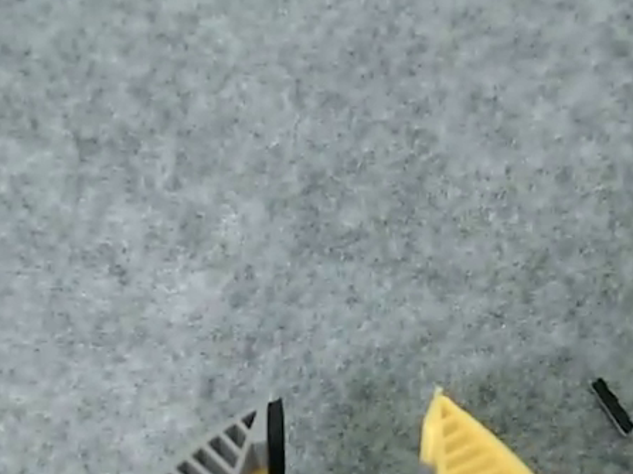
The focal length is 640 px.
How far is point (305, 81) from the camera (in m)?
0.146
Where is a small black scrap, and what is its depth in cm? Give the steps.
Location: (611, 406)
Edges: (594, 379), (629, 432)
Apparent size = sqrt((629 - 594)**2 + (432 - 379)**2) = 64 px
True size ~ 1.4 cm
Distance from the camera = focal length * true size / apparent size = 640 * 1.4 / 64 = 14.0 cm
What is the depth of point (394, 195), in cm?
14.6
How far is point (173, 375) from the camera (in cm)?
14.6
